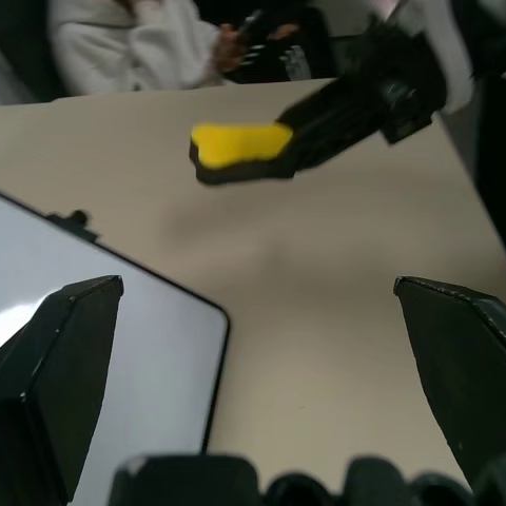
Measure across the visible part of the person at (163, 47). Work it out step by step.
True span ≈ 36.3 cm
Opposite edges: (52, 47), (232, 47)
Span in pixels = 232 - 52 = 180 px
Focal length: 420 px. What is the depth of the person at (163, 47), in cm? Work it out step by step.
Depth = focal length × true span / span in pixels = 420 × 36.3 / 180 = 84.7 cm
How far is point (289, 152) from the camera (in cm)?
24.2
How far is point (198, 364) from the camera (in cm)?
24.1
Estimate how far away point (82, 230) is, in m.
0.271
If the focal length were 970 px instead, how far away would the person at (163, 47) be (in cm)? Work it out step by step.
Depth = focal length × true span / span in pixels = 970 × 36.3 / 180 = 195.6 cm
